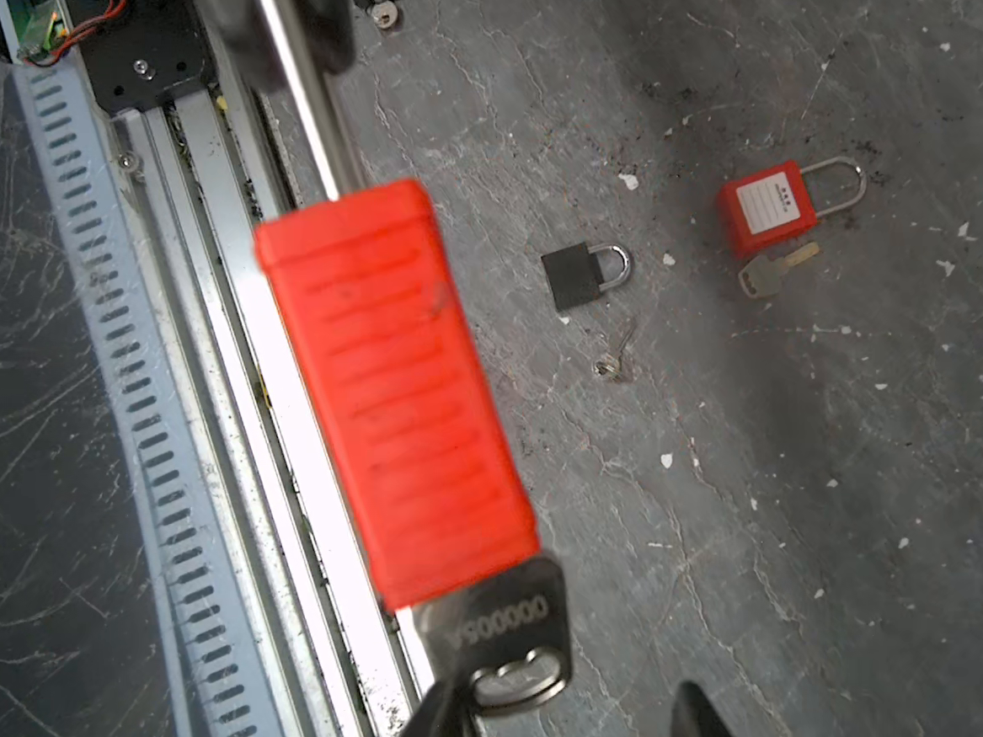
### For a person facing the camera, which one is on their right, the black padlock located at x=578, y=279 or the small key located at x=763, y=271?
the black padlock

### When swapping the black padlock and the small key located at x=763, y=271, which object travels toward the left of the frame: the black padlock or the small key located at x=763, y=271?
the small key

